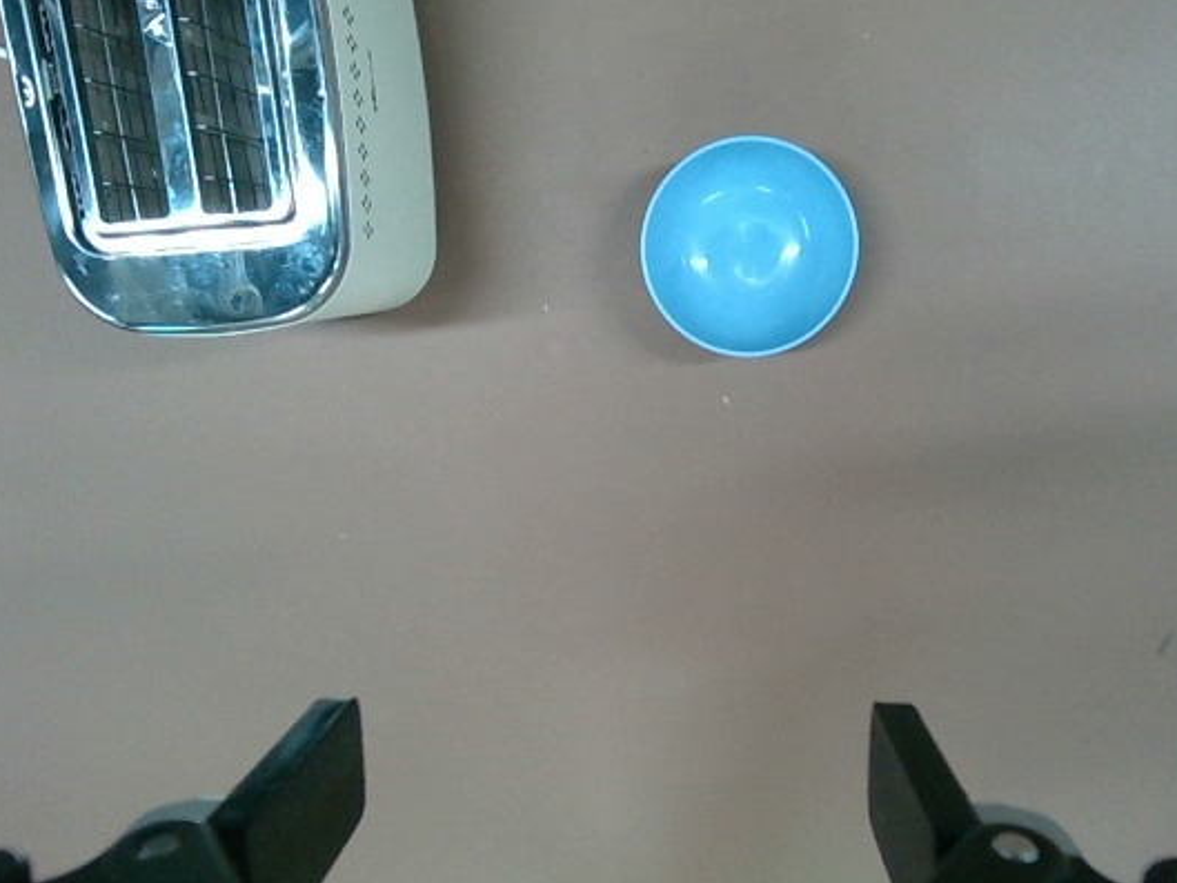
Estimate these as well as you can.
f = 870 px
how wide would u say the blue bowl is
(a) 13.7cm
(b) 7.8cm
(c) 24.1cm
a
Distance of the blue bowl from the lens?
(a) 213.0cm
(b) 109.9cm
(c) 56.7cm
c
